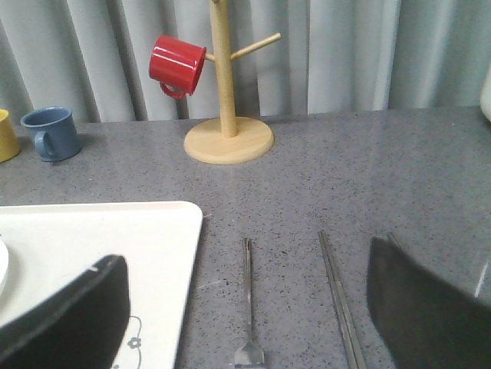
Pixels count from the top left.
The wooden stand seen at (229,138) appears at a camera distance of 61.5 cm.
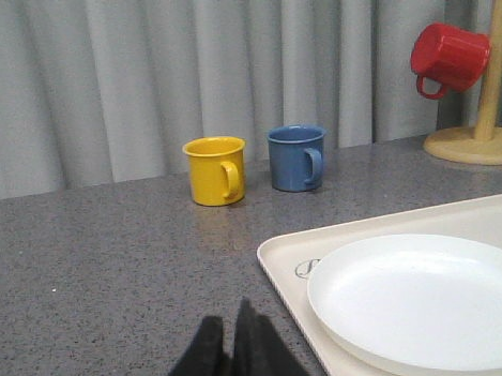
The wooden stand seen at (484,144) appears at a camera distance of 73.4 cm.
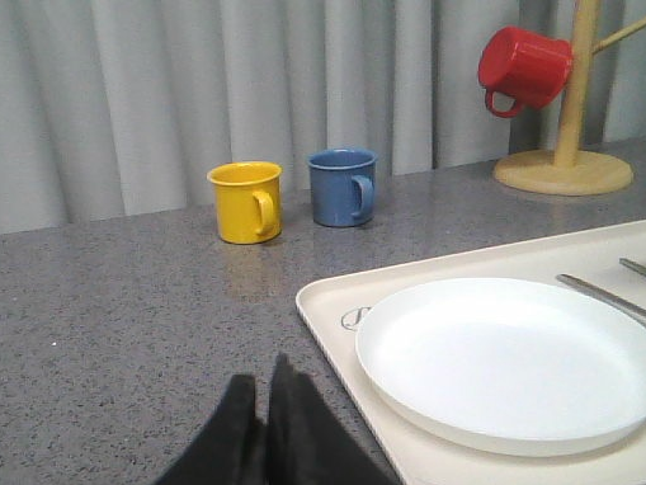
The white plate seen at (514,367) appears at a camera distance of 40.5 cm.
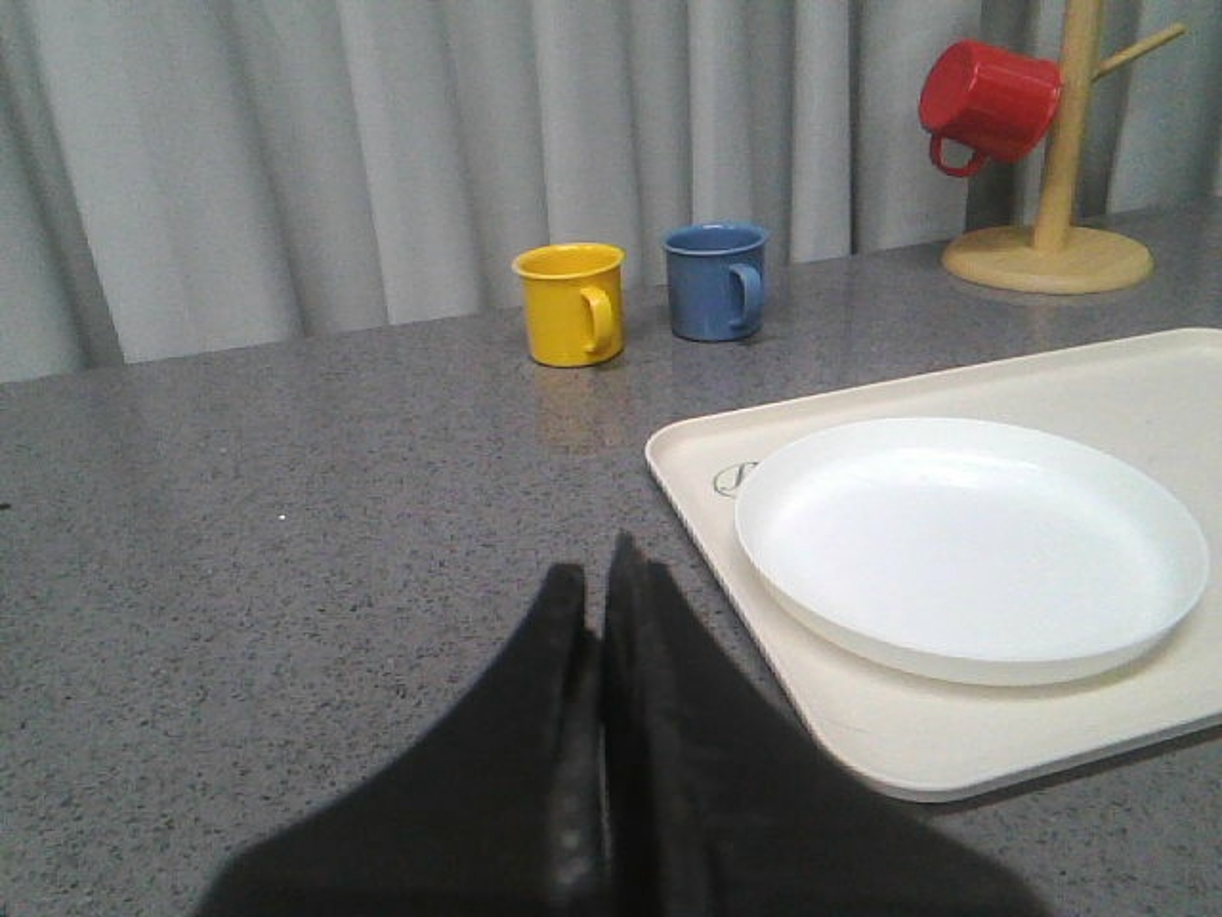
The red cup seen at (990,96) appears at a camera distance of 65.0 cm.
